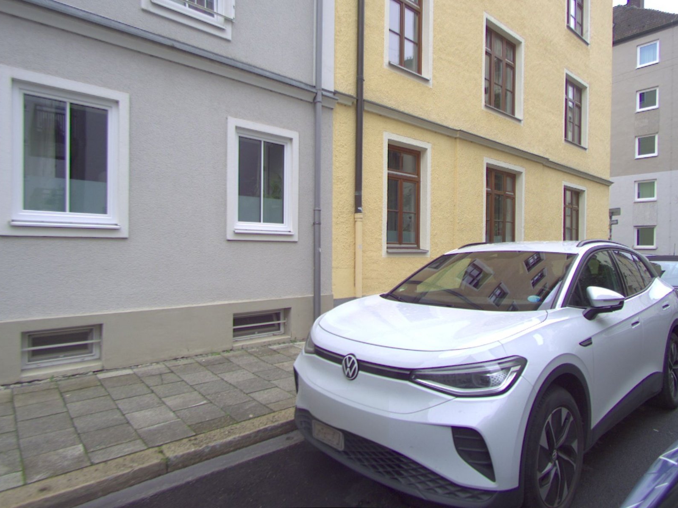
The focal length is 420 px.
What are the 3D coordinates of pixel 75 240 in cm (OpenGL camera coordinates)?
(-283, 14, -449)

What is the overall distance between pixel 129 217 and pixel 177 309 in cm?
120

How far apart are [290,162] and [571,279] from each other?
172 inches

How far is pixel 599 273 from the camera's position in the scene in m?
3.63

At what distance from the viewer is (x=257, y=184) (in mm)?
6013

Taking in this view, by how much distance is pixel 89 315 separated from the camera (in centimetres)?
456

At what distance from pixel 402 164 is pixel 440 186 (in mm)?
1005

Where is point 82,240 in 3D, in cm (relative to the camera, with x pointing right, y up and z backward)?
(-277, 14, -453)

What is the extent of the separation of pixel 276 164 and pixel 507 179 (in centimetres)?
656

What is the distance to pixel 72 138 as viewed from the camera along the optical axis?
14.7 feet

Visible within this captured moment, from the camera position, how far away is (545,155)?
11.4 meters

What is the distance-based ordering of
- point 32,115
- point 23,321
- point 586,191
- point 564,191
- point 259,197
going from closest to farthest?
point 23,321 → point 32,115 → point 259,197 → point 564,191 → point 586,191

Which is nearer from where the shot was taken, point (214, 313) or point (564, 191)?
point (214, 313)

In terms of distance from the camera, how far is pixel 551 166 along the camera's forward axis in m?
12.0

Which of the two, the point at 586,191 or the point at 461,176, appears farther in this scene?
the point at 586,191

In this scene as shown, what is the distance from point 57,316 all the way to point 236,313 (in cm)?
215

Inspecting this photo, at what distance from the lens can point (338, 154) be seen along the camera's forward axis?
6.90m

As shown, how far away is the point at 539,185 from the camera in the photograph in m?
11.4

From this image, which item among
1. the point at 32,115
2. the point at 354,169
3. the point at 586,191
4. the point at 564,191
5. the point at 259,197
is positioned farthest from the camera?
the point at 586,191

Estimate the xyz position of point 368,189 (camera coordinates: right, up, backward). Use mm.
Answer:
(530, 1082, -7379)

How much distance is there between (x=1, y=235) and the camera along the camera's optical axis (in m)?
4.08

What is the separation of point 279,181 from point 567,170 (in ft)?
33.0

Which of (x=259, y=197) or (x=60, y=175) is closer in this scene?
(x=60, y=175)
